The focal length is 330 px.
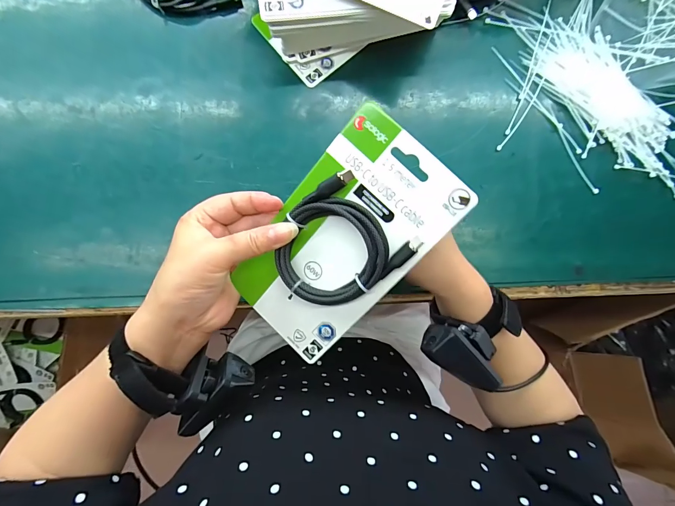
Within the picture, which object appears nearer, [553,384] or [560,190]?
[553,384]

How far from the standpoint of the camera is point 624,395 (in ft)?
2.39

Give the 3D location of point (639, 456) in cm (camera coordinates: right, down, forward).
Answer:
(66.9, 45.2, 73.4)

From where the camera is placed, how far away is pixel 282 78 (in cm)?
35.6

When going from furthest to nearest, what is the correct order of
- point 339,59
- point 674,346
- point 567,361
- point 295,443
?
point 674,346
point 567,361
point 339,59
point 295,443

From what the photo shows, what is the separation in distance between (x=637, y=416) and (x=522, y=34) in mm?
810

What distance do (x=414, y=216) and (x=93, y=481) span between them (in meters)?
0.31

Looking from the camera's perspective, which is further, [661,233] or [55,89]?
[661,233]

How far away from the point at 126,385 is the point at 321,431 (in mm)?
142

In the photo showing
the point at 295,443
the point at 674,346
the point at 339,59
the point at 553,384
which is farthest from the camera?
the point at 674,346

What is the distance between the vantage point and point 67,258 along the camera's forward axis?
320mm

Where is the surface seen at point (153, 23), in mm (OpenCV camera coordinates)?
(-193, -242, 348)

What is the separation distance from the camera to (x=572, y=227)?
36.2cm

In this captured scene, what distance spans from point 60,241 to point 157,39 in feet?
0.75

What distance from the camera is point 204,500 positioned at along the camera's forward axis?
0.665 feet

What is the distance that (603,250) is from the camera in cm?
36.5

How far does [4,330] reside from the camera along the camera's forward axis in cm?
72.3

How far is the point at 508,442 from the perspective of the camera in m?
0.29

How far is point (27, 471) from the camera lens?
238mm

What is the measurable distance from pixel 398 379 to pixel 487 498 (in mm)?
188

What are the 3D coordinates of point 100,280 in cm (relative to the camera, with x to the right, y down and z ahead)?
(-23.0, 2.7, 32.1)

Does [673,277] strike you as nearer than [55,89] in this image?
No

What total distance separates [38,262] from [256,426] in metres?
0.27
